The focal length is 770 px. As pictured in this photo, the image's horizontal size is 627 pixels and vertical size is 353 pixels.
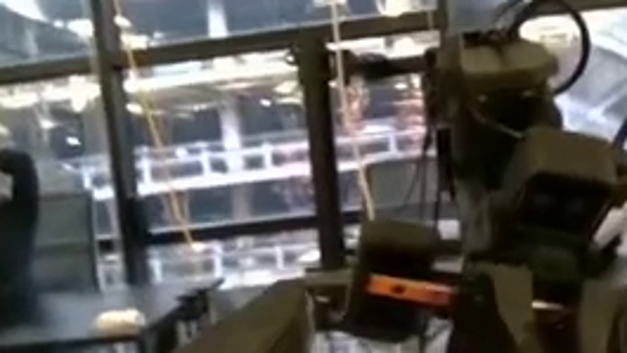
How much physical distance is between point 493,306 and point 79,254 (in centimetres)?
279.4

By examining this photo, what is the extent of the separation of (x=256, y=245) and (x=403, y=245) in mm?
2458

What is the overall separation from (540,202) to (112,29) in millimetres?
2663

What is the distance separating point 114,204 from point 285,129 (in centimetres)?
70.4

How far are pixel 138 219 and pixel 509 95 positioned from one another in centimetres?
261.6

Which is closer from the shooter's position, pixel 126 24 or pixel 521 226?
pixel 521 226

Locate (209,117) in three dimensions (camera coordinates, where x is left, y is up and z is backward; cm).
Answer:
(36.7, 21.3, -281.5)

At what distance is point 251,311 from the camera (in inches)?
3.75

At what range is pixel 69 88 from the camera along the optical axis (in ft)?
9.531

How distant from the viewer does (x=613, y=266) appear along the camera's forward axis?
35.3 cm

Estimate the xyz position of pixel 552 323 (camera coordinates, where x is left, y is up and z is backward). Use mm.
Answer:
(-108, -66, -337)

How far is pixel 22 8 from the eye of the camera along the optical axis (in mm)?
2897

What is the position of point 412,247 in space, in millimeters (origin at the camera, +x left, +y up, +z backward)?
(-50, -35, -379)

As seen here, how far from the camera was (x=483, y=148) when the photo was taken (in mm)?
412

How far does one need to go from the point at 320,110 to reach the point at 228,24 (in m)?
1.483

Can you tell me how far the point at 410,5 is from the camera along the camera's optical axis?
2590 mm

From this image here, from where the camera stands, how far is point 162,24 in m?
2.802

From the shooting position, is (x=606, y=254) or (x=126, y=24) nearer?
(x=606, y=254)

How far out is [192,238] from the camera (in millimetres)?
2867

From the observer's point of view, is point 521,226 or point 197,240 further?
point 197,240

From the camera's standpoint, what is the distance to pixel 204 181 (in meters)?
2.841
